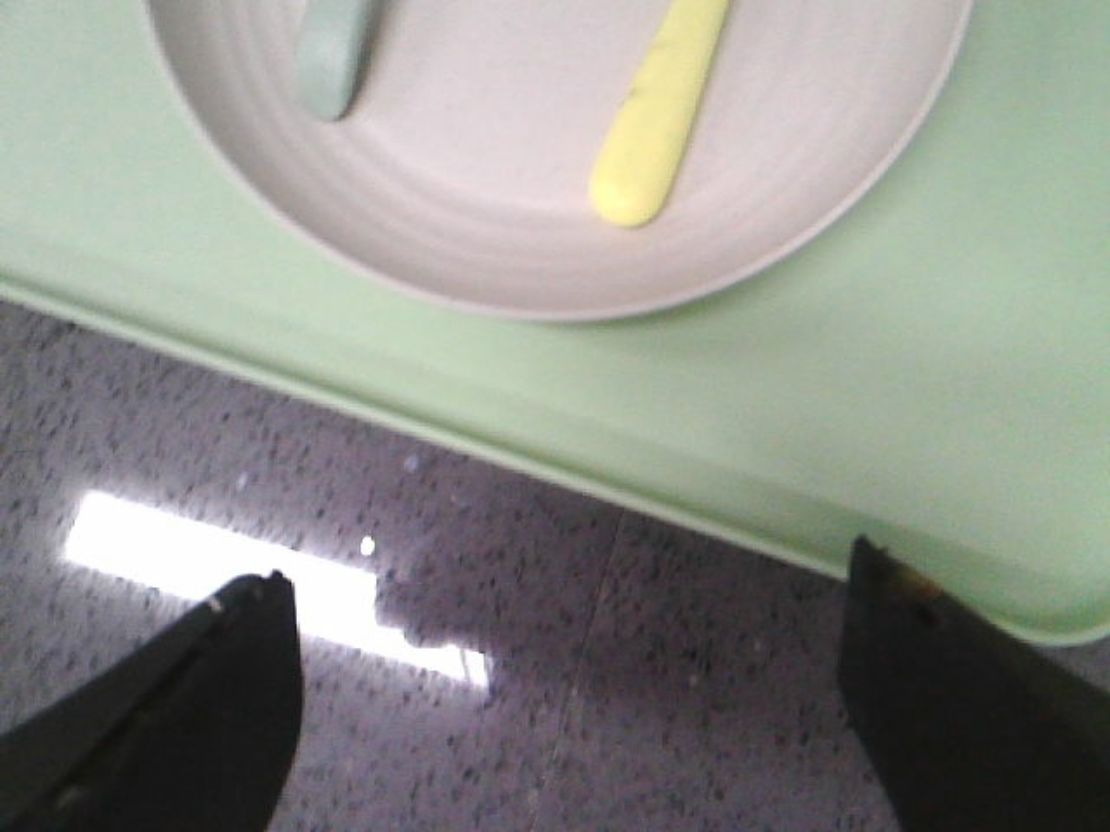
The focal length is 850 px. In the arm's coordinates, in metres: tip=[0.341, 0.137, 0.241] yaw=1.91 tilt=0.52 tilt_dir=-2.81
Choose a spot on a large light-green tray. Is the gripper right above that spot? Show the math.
Large light-green tray: pixel (904, 385)
Where the gripper would land: (568, 582)
Gap right in the image: about 0.097 m
Gap up in the image: about 0.053 m
Image right, in the arm's axes = (cos(yaw), sin(yaw)) = (cos(1.91), sin(1.91)) = (-0.333, 0.943)
Image up, in the arm's axes = (-sin(yaw), cos(yaw)) = (-0.943, -0.333)
Move = gap right * image right + gap up * image up = 0.097 * (-0.333, 0.943) + 0.053 * (-0.943, -0.333) = (-0.082, 0.074) m
Goal = tip + move = (0.341, 0.137) + (-0.082, 0.074) = (0.259, 0.211) m
Length of the move = sqrt((-0.082)^2 + 0.074^2) = 0.110 m
Lined up (within 0.02 m)? 0.110 >= 0.02, so no
